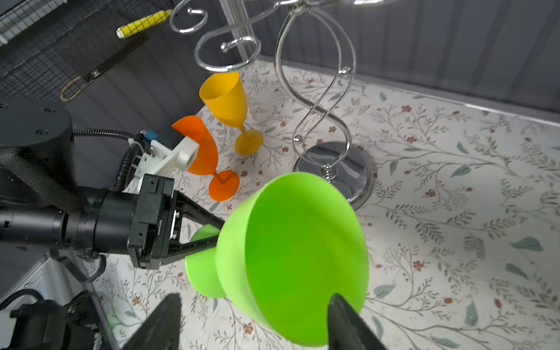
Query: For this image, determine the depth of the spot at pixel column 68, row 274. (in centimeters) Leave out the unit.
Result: 52.2
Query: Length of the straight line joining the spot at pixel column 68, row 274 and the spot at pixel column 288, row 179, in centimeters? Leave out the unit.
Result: 65.4
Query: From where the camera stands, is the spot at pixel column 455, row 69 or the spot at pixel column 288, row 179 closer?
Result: spot at pixel column 288, row 179
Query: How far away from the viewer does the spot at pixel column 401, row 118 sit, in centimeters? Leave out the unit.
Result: 51.4
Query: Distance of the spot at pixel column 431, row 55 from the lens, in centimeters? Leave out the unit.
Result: 51.0
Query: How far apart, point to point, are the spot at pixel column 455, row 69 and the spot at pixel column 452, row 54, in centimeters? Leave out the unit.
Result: 3.0
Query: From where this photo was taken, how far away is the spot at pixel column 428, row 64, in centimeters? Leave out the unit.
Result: 52.8
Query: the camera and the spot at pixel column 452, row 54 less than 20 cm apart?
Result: No
